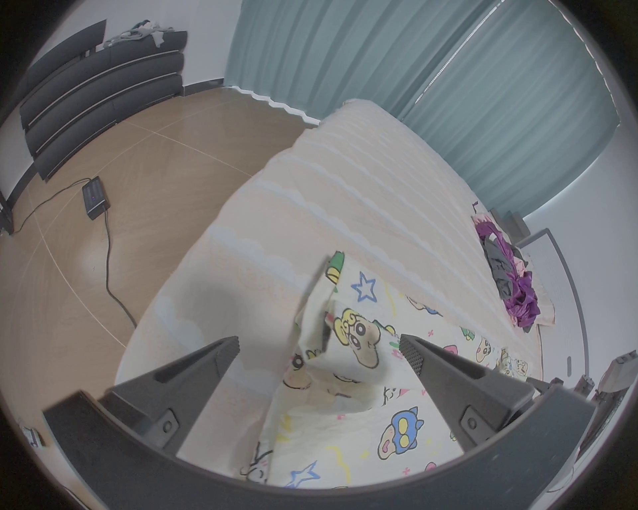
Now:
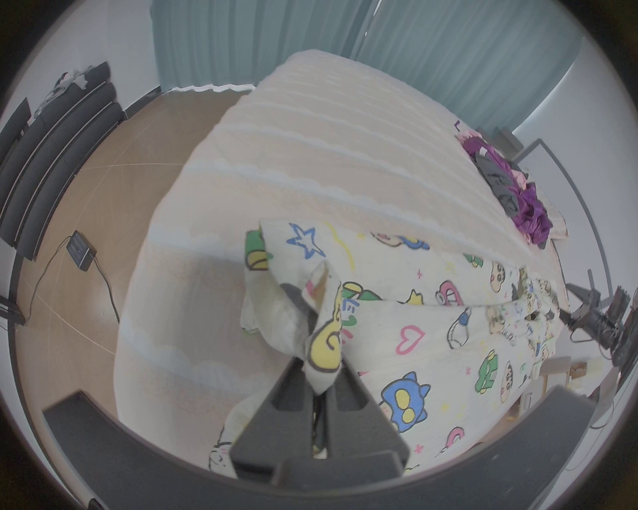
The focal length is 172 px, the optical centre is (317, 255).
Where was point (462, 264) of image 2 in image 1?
[459, 334]
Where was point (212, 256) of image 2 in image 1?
[281, 278]
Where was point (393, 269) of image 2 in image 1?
[411, 326]
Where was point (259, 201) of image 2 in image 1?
[324, 243]
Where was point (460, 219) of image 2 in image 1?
[461, 295]
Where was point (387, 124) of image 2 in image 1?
[421, 198]
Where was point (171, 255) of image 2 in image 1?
[240, 263]
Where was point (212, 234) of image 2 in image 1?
[283, 258]
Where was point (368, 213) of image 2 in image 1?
[398, 277]
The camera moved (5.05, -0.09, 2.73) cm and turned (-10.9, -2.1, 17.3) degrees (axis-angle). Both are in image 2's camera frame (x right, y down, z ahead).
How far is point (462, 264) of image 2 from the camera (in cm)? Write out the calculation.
In image 1: (459, 334)
Lens distortion: too large to triangulate
Estimated depth ≈ 14.6 cm
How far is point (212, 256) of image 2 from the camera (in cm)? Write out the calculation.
In image 1: (281, 278)
Lens distortion: too large to triangulate
Estimated depth ≈ 10.5 cm
